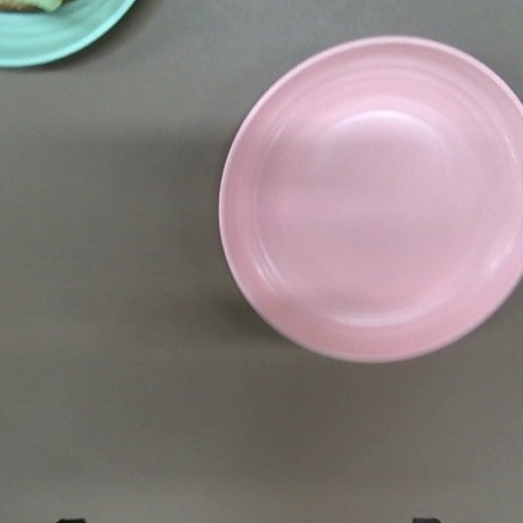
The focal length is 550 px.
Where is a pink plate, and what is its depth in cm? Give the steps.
Location: (383, 200)
Edges: (383, 37), (383, 362)
Apparent size = 362 - 37 = 325 px
True size ≈ 19.9 cm
Distance from the camera = focal length * true size / apparent size = 550 * 19.9 / 325 = 33.7 cm
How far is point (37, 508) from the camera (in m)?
0.47
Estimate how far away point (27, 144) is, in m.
0.34
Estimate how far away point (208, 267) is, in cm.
37.3
